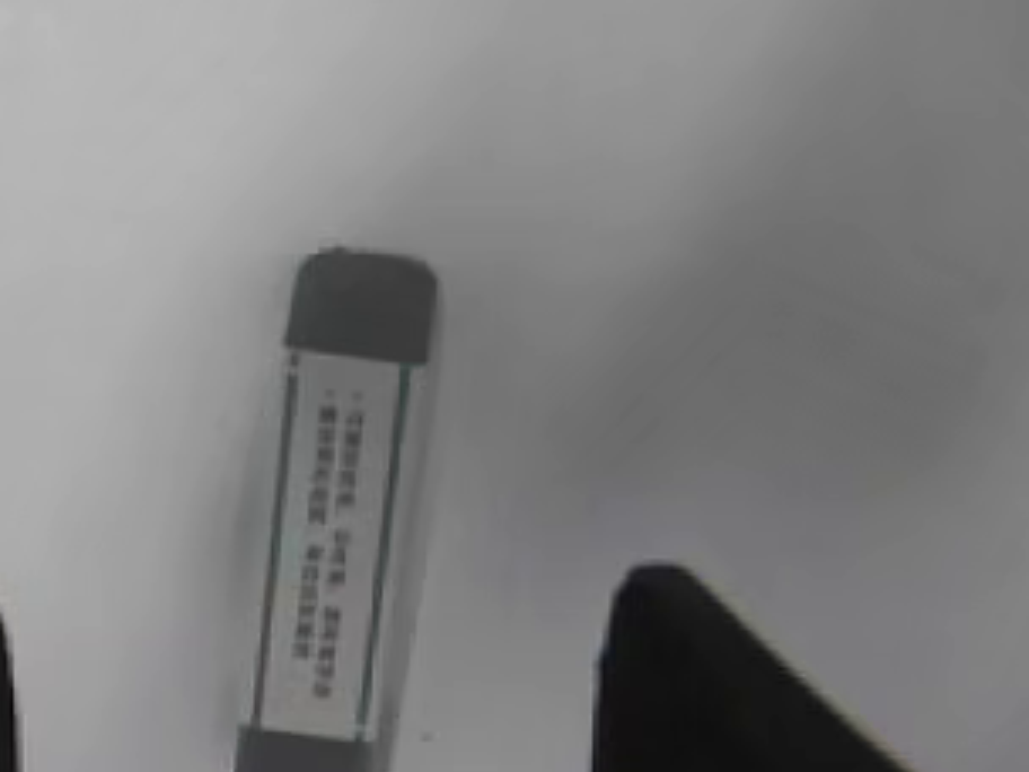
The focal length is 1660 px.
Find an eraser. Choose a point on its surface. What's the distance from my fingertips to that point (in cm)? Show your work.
Where the fingertips would meet: at (309, 703), depth ~ 12.1 cm
Eraser: at (343, 536), depth ~ 18.1 cm
Ahead = object depth - fingertip depth = 18.1 - 12.1 = 6.0 cm
Right of the fingertips ~ 0.3 cm
Down from the fingertips ~ -0.6 cm
Distance = sqrt(ahead**2 + right**2 + down**2) = sqrt(6.0**2 + 0.3**2 + (-0.6)**2) = 6.0 cm
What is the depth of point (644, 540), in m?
0.19
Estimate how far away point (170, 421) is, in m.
0.19
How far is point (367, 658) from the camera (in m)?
0.18
